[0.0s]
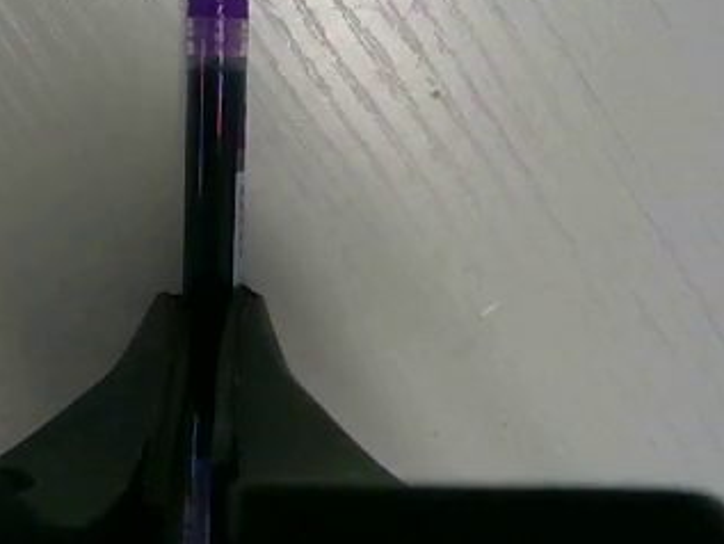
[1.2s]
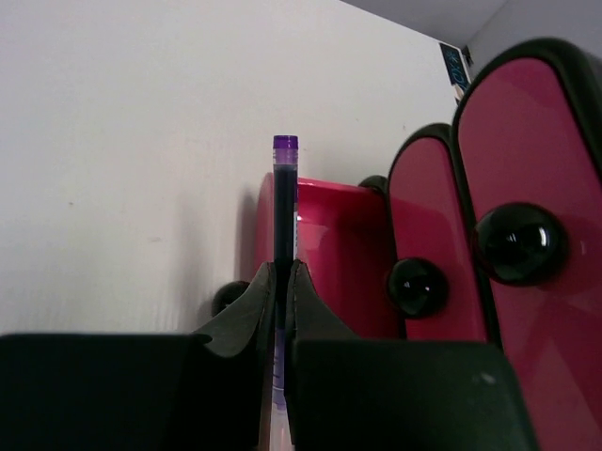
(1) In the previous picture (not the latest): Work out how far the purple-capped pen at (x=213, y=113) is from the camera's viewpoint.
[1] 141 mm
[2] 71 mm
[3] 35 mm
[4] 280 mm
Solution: [1]
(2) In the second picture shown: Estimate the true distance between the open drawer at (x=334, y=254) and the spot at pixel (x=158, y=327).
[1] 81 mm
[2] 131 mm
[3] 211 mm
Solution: [2]
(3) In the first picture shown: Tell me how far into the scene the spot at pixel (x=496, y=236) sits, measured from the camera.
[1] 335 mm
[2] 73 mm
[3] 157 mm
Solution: [3]
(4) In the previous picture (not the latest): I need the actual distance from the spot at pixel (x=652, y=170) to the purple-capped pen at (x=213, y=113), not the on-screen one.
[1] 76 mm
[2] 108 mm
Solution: [1]
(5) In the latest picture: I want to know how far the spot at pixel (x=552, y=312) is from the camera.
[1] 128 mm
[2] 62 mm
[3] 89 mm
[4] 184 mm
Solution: [1]
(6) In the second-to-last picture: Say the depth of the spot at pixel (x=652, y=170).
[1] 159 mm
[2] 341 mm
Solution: [1]
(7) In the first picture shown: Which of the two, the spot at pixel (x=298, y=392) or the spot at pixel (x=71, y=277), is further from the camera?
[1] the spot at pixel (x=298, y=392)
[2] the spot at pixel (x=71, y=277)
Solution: [2]
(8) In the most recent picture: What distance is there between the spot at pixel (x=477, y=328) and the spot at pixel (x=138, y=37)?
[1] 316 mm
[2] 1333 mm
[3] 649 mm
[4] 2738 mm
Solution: [1]
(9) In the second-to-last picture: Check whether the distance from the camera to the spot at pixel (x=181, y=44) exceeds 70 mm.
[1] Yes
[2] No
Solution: [1]
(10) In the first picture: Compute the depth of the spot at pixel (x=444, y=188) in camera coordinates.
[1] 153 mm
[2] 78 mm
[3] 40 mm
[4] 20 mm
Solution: [1]
